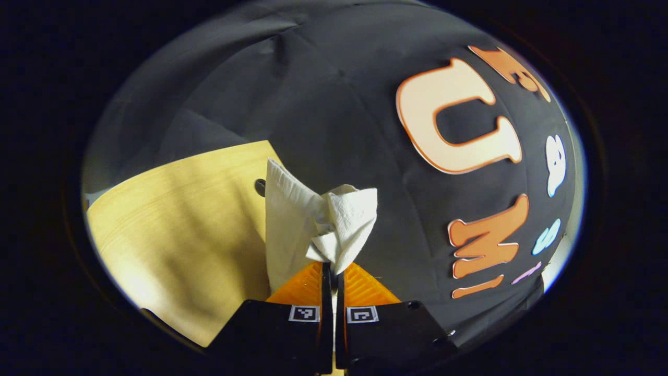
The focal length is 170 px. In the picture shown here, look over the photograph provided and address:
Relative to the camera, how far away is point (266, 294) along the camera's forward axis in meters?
0.286

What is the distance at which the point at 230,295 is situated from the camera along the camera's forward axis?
216mm

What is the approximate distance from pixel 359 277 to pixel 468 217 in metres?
0.448

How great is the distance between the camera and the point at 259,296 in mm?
268

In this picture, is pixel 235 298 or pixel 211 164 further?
pixel 211 164

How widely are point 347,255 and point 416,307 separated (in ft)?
0.224

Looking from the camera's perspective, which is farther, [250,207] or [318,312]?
[250,207]

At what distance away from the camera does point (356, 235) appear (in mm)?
122

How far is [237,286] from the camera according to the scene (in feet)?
0.795

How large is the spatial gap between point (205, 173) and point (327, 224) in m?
0.323

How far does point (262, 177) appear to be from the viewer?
0.462m

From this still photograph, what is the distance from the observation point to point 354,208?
0.410ft

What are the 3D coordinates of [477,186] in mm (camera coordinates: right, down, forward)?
(379, -14, 319)

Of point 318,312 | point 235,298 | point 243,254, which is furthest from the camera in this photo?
point 243,254

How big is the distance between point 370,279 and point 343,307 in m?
0.035

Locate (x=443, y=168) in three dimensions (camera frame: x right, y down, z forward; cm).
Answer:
(27.9, -6.4, 35.5)

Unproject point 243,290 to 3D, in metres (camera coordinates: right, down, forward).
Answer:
(-0.183, 0.231, 0.248)

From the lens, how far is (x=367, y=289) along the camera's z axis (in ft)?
0.285

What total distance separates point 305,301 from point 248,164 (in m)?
0.443

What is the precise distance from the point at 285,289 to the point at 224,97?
523 mm

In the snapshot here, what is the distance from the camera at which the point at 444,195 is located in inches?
14.89

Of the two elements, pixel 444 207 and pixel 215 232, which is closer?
pixel 215 232

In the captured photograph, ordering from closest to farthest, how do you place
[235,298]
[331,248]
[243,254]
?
[331,248]
[235,298]
[243,254]
